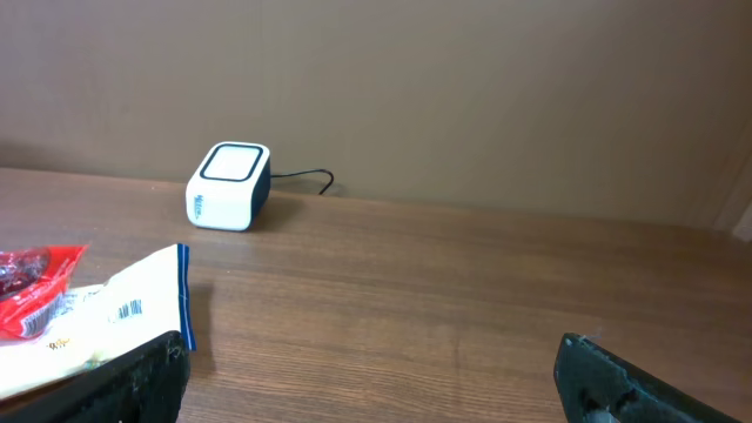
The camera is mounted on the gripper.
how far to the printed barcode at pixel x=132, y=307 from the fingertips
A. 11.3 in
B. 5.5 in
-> A.
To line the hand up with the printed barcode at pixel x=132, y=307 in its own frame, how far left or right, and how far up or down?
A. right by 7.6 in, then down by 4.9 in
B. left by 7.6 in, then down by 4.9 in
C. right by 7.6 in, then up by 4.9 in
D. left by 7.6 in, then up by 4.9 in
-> B.
